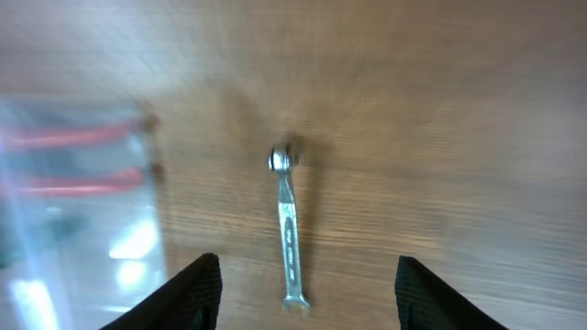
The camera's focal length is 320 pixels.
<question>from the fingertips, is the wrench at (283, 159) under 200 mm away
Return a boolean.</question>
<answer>true</answer>
